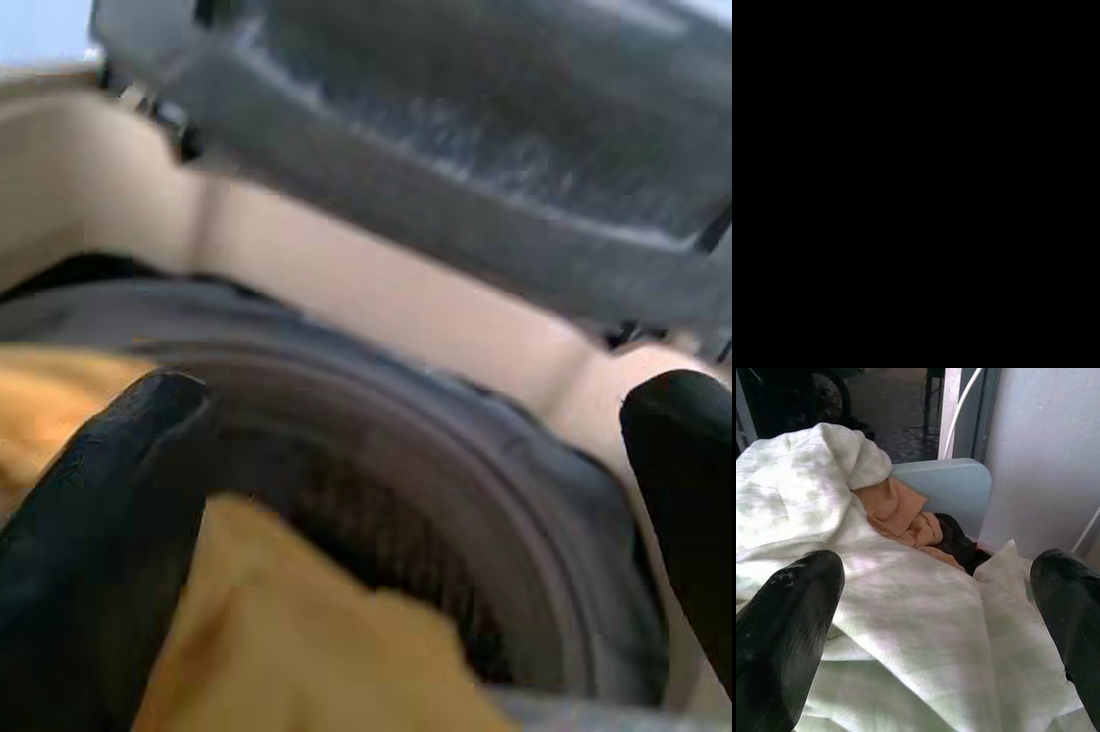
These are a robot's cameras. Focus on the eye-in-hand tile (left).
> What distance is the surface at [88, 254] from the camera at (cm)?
39.0 cm from the camera.
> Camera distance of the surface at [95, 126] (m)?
Looks like 0.353 m.
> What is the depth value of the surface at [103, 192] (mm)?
Roughly 372 mm from the viewpoint.
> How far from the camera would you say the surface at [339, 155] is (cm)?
I'd estimate 35.9 cm.
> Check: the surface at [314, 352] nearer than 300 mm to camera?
Nope
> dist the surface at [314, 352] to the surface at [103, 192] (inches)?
approx 6.6 in
